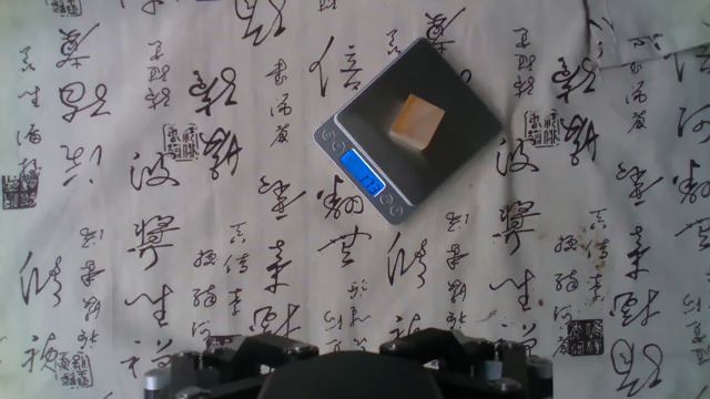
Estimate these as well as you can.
The estimated depth of the surface at (421, 102) from the camera is 0.380 m.
Measured point to point, the surface at (2, 226) and the surface at (610, 284) are 0.510 m apart.
As far as I can tell, the surface at (304, 290) is 0.421 m from the camera.
The surface at (550, 267) sits 0.425 m from the camera.
The surface at (362, 89) appears at a camera distance of 0.424 m.
